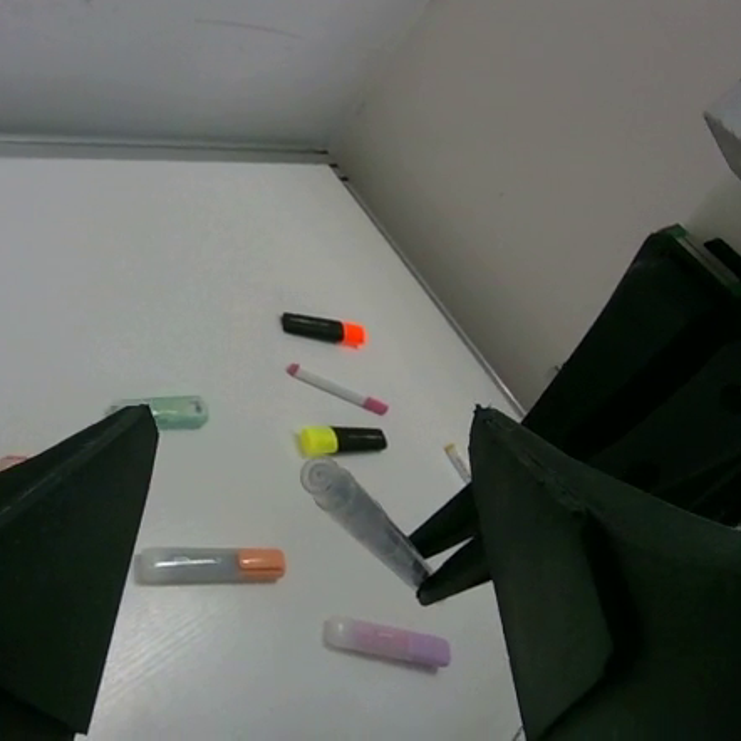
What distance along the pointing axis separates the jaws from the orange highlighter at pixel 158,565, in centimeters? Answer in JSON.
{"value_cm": 9.8}
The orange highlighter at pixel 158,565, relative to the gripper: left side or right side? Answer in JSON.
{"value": "left"}
